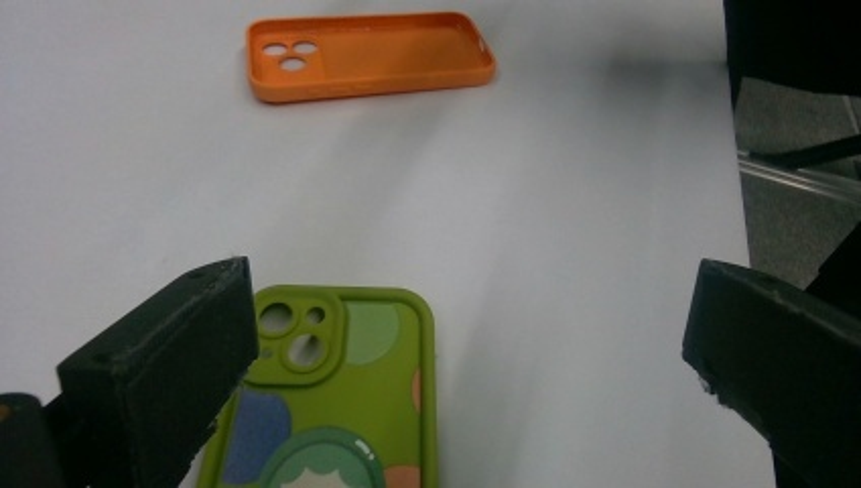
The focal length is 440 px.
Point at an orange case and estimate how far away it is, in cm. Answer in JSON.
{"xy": [317, 55], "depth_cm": 28.9}
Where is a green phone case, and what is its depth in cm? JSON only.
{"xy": [327, 419], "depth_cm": 15.0}
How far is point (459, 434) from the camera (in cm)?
16.2
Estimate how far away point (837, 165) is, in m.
1.478
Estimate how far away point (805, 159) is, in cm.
144.3
